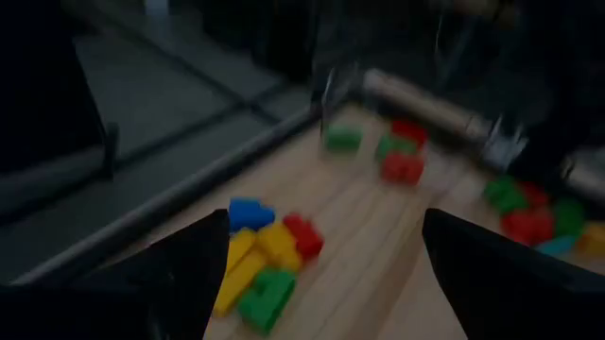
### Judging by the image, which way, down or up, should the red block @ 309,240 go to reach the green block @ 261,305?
down

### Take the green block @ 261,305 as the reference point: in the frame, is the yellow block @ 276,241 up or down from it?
up

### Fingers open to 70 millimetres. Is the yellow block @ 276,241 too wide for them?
no

